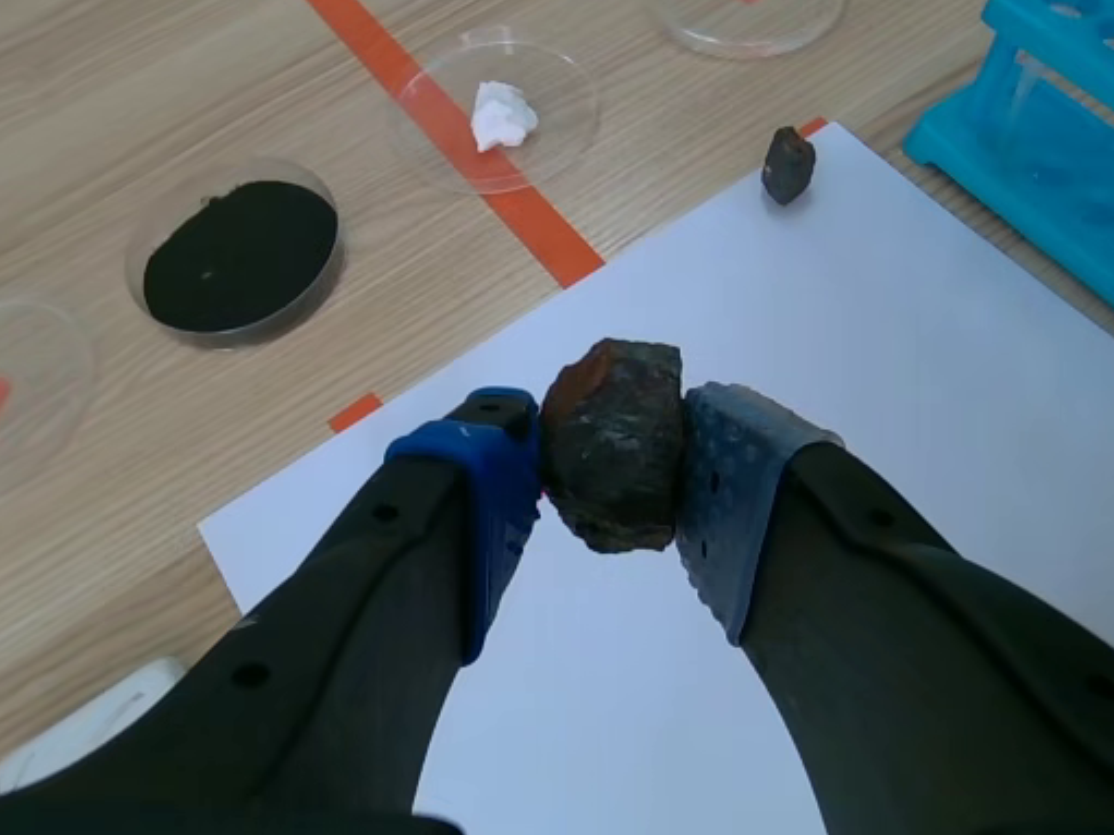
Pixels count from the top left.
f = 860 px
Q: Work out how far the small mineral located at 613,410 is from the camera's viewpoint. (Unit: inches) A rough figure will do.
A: 5 inches
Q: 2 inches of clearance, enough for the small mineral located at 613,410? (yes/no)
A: Yes
